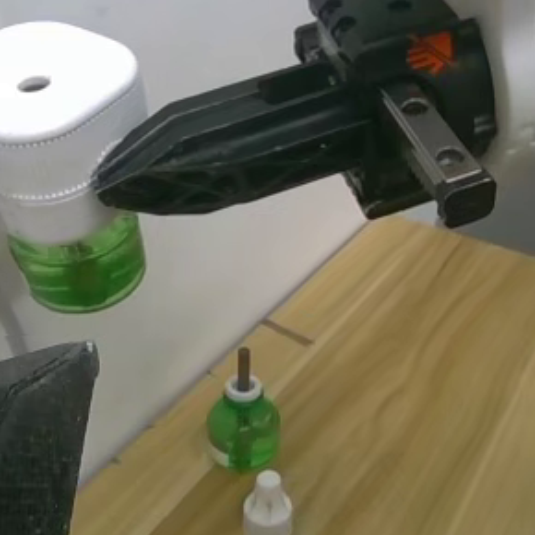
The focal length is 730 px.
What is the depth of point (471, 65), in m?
0.191
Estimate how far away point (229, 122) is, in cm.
19.5
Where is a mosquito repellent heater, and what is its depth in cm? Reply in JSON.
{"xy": [35, 113], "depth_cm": 19.1}
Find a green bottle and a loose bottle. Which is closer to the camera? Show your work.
Green bottle: pixel (76, 261), depth ≈ 22.1 cm
Loose bottle: pixel (238, 423), depth ≈ 41.9 cm
Compare the depths: 22.1 < 41.9
Answer: green bottle
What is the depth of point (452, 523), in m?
0.412
